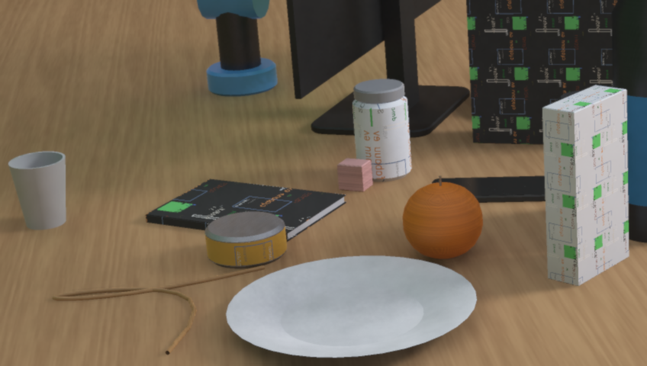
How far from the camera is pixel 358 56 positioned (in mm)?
1894

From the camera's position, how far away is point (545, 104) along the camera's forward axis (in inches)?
71.84

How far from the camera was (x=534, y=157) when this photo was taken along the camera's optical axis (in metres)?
1.798

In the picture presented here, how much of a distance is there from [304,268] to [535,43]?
50.3cm

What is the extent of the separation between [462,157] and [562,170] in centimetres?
43.8

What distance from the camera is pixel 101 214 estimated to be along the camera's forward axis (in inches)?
67.90

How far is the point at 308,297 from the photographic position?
143.0 cm

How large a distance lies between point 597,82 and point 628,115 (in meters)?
0.326

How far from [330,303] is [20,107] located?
0.960 meters

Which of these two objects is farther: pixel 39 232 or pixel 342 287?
pixel 39 232

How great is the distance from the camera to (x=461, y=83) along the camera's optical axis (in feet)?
7.057

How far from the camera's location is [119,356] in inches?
52.97

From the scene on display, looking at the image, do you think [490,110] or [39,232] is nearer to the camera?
[39,232]

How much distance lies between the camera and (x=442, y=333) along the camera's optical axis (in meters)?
1.296

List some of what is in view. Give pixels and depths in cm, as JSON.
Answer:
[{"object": "can", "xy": [246, 239], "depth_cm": 151.4}, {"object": "phone", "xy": [503, 188], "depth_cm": 167.4}]

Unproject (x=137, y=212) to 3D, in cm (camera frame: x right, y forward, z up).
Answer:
(-21.8, 172.2, -3.4)

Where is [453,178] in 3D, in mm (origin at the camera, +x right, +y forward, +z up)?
(152, 1721, 5)

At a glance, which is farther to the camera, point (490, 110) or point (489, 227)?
point (490, 110)
